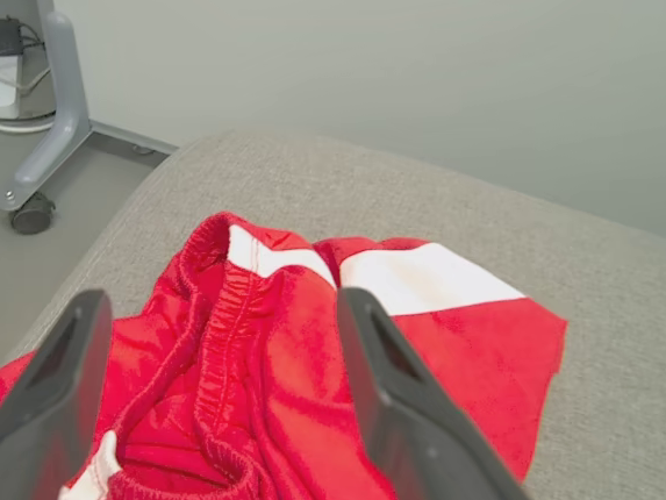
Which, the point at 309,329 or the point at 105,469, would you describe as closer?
the point at 105,469

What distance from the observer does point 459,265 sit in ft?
0.995

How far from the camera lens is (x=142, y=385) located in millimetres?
259

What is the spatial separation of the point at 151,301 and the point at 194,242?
41 millimetres

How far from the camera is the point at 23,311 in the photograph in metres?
0.705

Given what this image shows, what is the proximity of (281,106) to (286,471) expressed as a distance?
0.575 meters

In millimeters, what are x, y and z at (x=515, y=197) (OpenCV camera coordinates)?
(133, -39, 451)

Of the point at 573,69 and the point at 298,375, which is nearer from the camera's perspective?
the point at 298,375

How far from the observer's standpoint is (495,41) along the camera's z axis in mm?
611

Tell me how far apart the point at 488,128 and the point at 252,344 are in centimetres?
49.4

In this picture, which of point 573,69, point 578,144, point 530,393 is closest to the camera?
point 530,393

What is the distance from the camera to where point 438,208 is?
0.410m

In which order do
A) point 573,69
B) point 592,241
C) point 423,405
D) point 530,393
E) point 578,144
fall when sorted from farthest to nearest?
point 578,144
point 573,69
point 592,241
point 530,393
point 423,405

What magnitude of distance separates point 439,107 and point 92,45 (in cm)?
46.3

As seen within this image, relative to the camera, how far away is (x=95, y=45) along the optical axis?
736 mm

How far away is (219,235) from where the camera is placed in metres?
0.307

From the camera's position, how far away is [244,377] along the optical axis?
267 mm

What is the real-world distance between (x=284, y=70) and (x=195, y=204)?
359 millimetres

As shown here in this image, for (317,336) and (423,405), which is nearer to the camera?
(423,405)

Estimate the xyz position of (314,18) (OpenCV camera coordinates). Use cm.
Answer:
(-2.1, -25.6, 63.7)

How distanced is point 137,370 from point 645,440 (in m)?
0.253

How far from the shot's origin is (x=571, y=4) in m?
0.570

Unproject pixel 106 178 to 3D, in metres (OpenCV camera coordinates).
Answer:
(-0.364, -0.117, 0.880)
